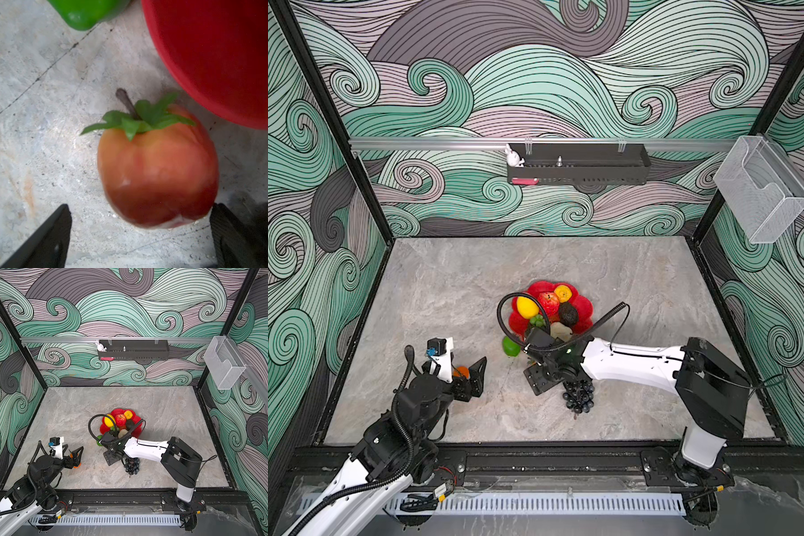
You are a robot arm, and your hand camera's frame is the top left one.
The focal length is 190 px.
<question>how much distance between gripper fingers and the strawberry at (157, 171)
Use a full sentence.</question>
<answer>The strawberry at (157, 171) is located 0.032 m from the end effector's fingertips.</answer>
